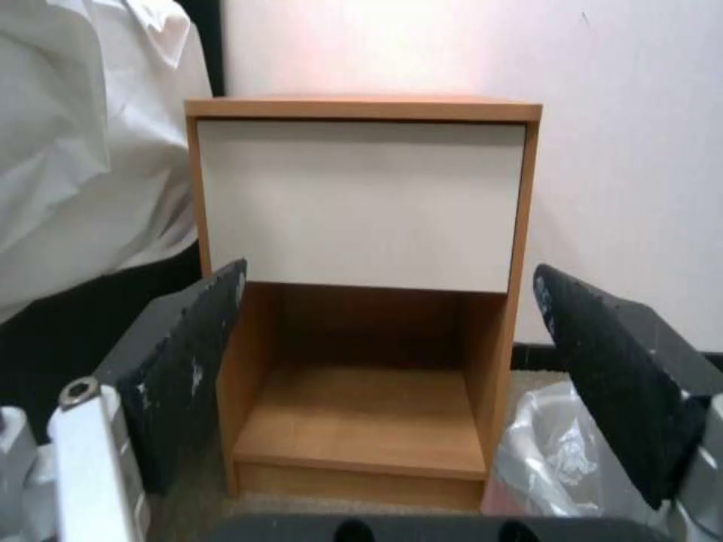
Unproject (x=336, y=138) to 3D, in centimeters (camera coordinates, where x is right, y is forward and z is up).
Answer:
(-2.6, 40.1, 10.7)

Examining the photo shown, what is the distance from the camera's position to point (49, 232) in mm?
301

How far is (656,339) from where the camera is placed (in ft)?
0.259

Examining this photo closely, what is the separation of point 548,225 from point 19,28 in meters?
0.770

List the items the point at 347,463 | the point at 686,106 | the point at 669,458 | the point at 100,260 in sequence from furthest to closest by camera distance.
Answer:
1. the point at 686,106
2. the point at 347,463
3. the point at 100,260
4. the point at 669,458

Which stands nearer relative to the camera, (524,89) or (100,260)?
(100,260)

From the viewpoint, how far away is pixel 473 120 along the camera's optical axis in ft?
1.249

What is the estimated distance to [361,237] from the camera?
429 mm

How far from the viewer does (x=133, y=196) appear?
1.347ft

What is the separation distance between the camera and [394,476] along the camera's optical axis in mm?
527

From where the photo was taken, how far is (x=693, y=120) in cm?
64.9

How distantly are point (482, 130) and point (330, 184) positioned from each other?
0.171 metres

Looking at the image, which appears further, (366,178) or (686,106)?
(686,106)

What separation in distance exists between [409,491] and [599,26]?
66.5 cm

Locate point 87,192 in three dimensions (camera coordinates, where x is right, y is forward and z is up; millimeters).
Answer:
(-258, 345, 55)

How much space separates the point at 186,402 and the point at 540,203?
0.749 metres

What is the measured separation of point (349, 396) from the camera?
2.037 feet

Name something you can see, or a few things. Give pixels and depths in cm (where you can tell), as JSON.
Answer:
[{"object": "bag", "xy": [556, 459]}, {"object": "table", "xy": [361, 202], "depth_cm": 41.8}]
